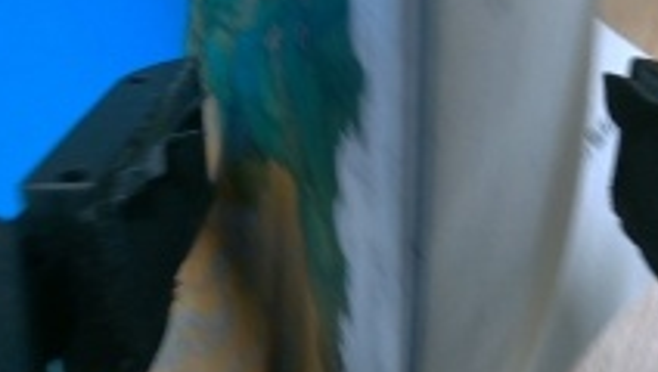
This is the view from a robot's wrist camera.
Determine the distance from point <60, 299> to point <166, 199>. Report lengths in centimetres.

approx. 1.6 cm

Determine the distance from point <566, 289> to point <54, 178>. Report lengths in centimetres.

approx. 10.0 cm

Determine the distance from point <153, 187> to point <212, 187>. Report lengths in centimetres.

approx. 2.6 cm

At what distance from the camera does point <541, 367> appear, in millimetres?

approx. 129 mm

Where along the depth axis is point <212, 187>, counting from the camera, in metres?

approx. 0.105 m

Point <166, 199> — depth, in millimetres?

approx. 84 mm

